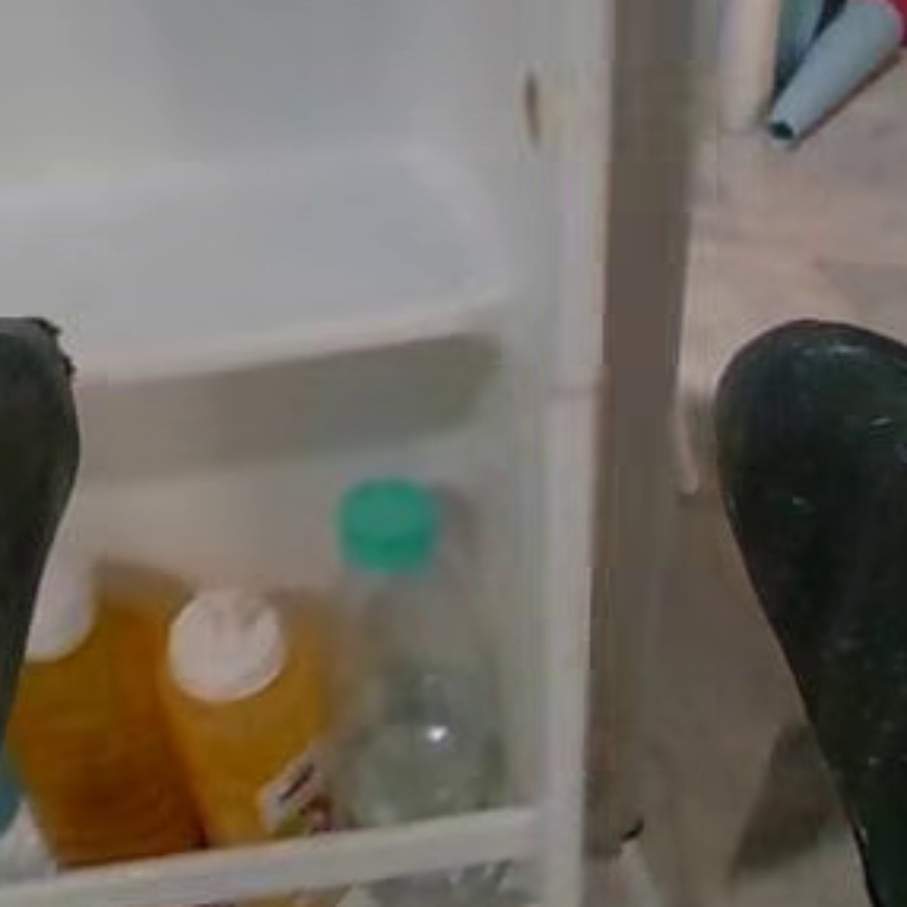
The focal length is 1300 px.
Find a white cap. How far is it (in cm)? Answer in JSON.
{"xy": [229, 648], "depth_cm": 46.2}
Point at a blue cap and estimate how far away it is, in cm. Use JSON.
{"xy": [385, 512], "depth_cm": 43.3}
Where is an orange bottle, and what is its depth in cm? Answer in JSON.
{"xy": [90, 734], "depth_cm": 46.7}
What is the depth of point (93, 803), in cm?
48.3
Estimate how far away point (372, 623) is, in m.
0.478
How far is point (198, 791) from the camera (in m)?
0.492
